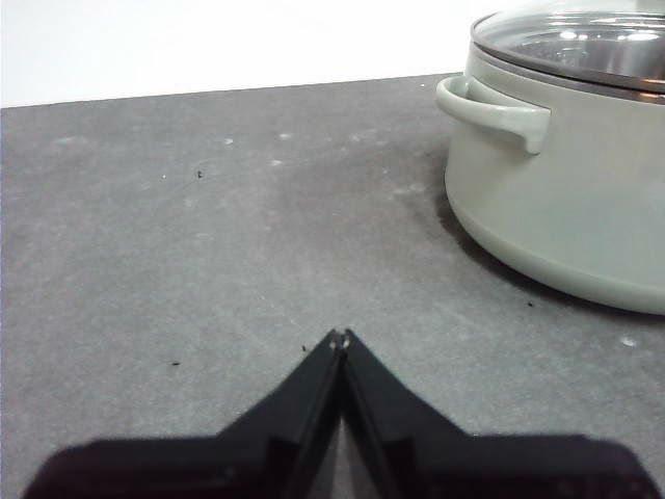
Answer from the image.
Looking through the camera, the spot at [159, 129] is about 56.6 centimeters away.
Of the spot at [259, 303] and the spot at [442, 180], the more remote from the camera is the spot at [442, 180].
Of the spot at [333, 191] and the spot at [403, 142], the more distant from the viewpoint is the spot at [403, 142].
